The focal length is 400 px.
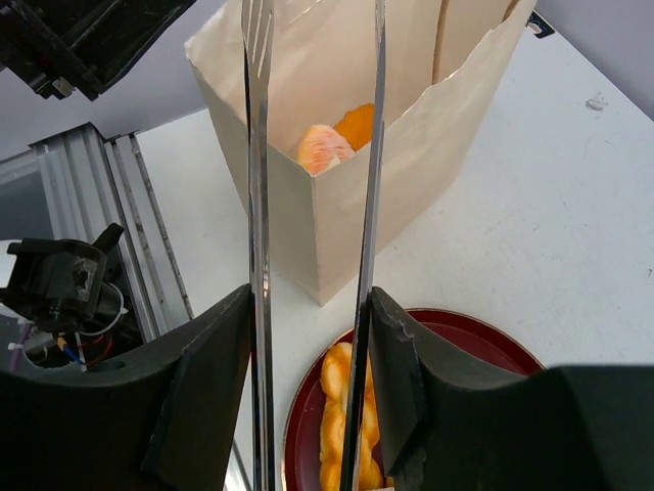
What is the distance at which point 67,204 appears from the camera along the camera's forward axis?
566 mm

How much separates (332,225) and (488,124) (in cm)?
41.0

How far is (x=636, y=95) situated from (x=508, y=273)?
367mm

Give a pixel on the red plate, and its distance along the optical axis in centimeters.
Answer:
[491, 353], 45.2 centimeters

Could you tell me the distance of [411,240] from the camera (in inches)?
20.33

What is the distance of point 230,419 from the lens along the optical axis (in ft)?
0.37

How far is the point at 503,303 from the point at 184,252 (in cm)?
40.7

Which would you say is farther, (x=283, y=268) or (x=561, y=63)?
(x=561, y=63)

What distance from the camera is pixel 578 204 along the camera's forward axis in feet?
1.73

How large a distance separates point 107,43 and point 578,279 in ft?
1.72

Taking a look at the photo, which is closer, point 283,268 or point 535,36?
point 283,268

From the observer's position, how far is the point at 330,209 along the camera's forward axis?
0.27m

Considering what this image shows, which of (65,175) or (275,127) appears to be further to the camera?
(65,175)

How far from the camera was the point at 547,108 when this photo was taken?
1.946ft

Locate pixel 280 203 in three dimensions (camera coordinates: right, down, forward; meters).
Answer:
(-0.034, -0.035, 0.290)

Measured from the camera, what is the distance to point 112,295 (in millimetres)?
462

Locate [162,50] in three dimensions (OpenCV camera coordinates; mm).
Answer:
(-233, -284, 561)

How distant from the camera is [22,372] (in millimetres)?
469
